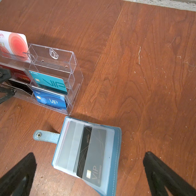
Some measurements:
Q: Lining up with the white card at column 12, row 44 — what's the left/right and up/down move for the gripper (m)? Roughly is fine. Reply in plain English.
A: Translate 0.17 metres to the left and 0.07 metres up.
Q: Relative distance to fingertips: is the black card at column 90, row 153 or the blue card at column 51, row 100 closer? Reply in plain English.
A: The black card is nearer.
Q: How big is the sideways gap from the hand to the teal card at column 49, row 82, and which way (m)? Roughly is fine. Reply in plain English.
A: My estimate is 0.09 metres to the left.
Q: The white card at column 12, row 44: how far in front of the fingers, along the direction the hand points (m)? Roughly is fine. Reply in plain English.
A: About 0.21 metres.
